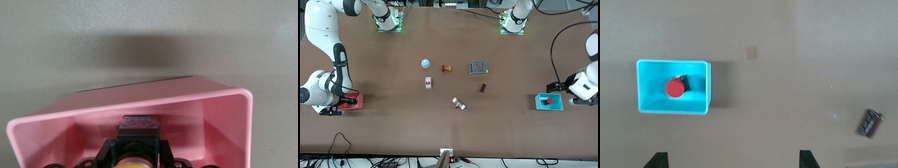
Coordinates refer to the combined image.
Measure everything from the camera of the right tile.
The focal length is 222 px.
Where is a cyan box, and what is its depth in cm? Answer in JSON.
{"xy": [644, 82], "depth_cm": 46.9}
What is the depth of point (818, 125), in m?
0.523
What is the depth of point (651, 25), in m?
0.502
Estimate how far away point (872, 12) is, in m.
0.487
